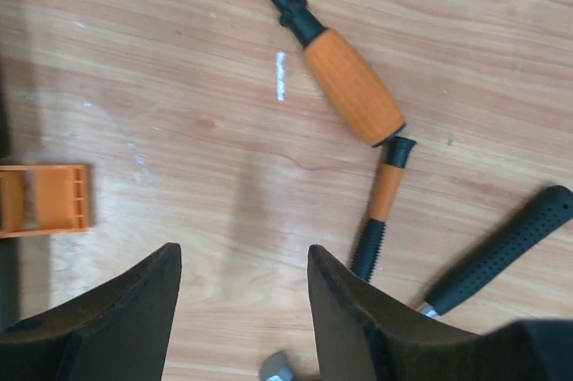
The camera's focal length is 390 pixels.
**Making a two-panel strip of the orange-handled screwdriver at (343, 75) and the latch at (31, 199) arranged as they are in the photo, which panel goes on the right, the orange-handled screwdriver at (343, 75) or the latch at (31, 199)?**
the orange-handled screwdriver

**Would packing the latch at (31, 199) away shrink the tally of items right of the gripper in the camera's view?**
no

